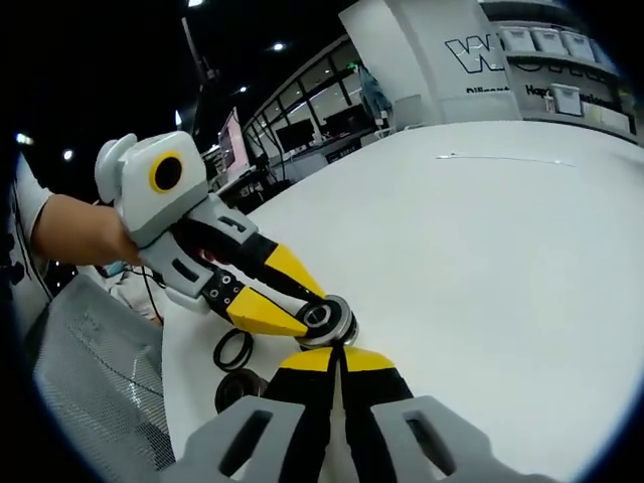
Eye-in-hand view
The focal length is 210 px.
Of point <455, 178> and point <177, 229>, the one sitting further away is point <455, 178>.
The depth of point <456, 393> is 7.2 centimeters.
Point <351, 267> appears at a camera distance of 19.8 centimeters.
